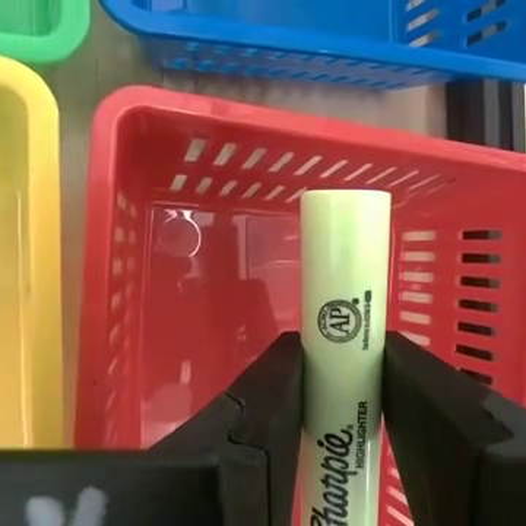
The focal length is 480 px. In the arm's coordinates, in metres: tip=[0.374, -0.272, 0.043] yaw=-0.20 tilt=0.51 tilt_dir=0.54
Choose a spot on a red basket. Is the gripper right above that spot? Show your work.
Red basket: at (206, 162)
Where the gripper would land: (267, 320)
Gap right in the picture ≈ -0.026 m
Gap up in the picture ≈ 0.043 m
Picture right, in the arm's axes = (cos(yaw), sin(yaw)) = (cos(-0.20), sin(-0.20)) = (0.980, -0.199)
Picture up, in the arm's axes = (-sin(yaw), cos(yaw)) = (0.199, 0.980)
Move = gap right × picture right + gap up × picture up = -0.026 × (0.980, -0.199) + 0.043 × (0.199, 0.980) = (-0.017, 0.047) m
New position = tip + move = (0.374, -0.272) + (-0.017, 0.047) = (0.357, -0.225) m
Length of the move = √((-0.017)² + 0.047²) = 0.050 m
Lined up (within 0.02 m)? 0.050 ≥ 0.02, so no
